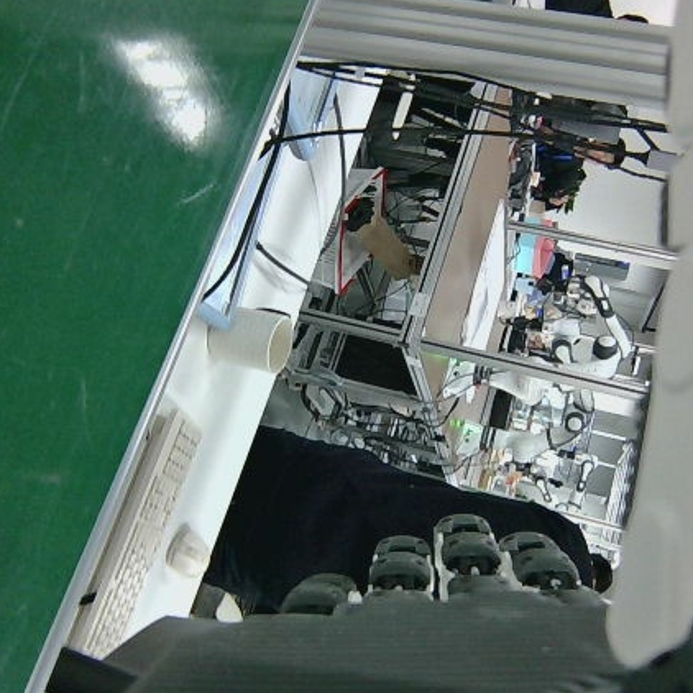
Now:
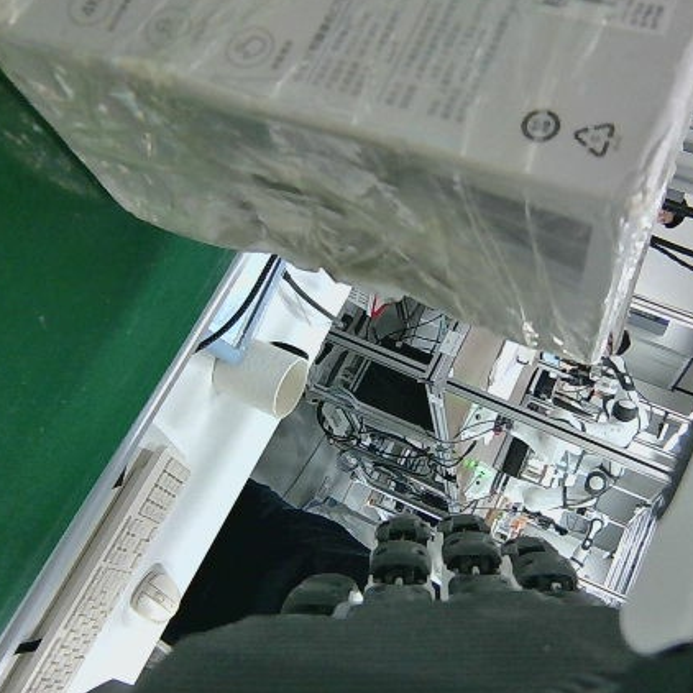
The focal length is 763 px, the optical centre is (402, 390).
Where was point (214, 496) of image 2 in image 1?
[225, 458]
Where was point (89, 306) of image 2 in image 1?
[143, 219]
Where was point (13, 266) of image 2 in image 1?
[94, 186]
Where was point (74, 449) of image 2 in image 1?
[144, 334]
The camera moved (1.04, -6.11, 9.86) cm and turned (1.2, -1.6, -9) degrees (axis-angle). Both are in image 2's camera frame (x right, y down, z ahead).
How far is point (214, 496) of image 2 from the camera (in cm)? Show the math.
Match in image 1: (225, 458)
Lens distortion: small
With the camera's turn undone = (225, 458) rotated by (-1.2, 1.6, 9) degrees = (237, 447)
Disparity in y = 447 - 496 = -49 px
Pixels from centre = 447 - 390 = 57 px
Depth = (focal length · move down - pixels from centre · move ahead) / disparity = (763 · (-6.11) - 57 · 9.86) / (-49) = (-4661.93 - 562.02) / (-49) = -5223.95 / (-49) = 106.6 cm
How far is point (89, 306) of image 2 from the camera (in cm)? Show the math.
Match in image 1: (143, 219)
Lens distortion: small
With the camera's turn undone = (143, 219) rotated by (-1.2, 1.6, 9) degrees = (196, 201)
Disparity in x = 196 - 89 = 107 px
Pixels from centre = 196 - 402 = -206 px
Depth = (focal length · move right - pixels from centre · move ahead) / disparity = (763 · 1.04 - (-206) · 9.86) / 107 = (793.52 - (-2031.16)) / 107 = 2824.68 / 107 = 26.4 cm
